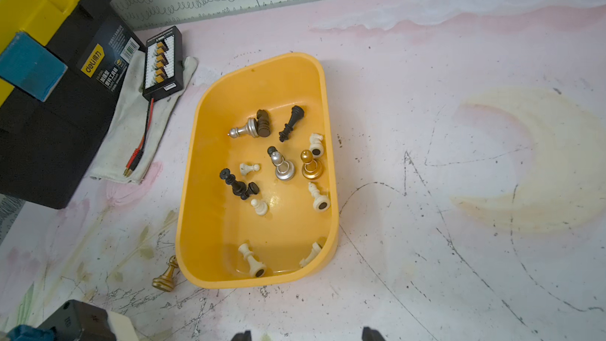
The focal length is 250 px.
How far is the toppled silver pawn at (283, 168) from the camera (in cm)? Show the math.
Real span ≈ 3.7 cm
Endpoints: (277, 150), (288, 179)
Span in the image = √((288 - 277)² + (179 - 150)²) = 31 px
Depth = focal length · real span / span in the image = 250 · 3.7 / 31 = 29.8 cm
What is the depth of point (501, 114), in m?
0.262
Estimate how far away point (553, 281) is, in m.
0.202
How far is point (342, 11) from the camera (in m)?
0.393
